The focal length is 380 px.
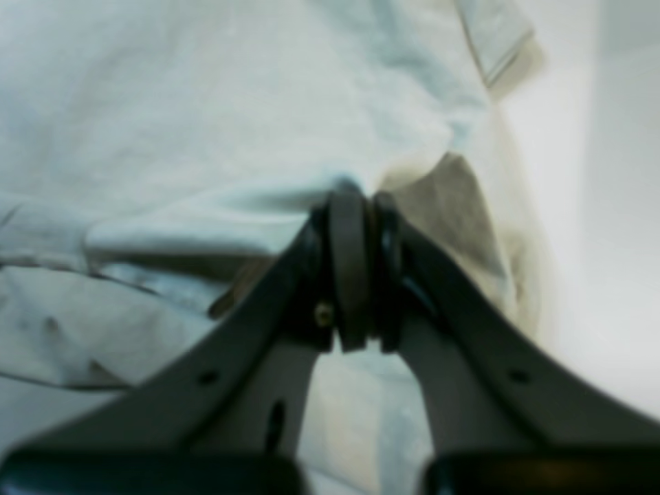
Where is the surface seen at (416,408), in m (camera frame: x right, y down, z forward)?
(0.045, 0.082, 0.188)

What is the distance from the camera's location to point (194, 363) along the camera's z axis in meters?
0.063

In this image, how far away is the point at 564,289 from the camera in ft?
0.598

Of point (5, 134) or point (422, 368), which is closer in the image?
point (422, 368)

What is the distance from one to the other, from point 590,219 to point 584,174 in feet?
0.080

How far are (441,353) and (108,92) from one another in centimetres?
24.6

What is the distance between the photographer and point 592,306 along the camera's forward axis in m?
0.180

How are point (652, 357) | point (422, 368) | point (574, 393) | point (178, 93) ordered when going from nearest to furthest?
point (574, 393) → point (422, 368) → point (652, 357) → point (178, 93)

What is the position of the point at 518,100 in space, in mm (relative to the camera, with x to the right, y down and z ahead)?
(103, -80, 195)

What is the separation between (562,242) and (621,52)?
4.38 inches

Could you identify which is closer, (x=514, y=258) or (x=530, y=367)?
(x=530, y=367)

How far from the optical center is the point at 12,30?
24.8 centimetres

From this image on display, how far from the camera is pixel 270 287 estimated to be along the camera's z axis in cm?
8.3

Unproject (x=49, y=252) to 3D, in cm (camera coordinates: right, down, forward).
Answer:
(-14.0, 0.3, 20.3)

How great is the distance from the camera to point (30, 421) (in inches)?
8.12

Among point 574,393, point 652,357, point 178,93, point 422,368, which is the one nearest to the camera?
point 574,393

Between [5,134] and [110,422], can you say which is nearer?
[110,422]

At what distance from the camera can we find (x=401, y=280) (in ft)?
0.288

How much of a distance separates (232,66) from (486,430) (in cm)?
22.5

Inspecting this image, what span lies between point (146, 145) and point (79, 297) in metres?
0.089

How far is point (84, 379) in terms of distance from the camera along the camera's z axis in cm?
20.1

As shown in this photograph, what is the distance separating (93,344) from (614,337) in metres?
0.259

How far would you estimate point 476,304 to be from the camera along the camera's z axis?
0.073 metres
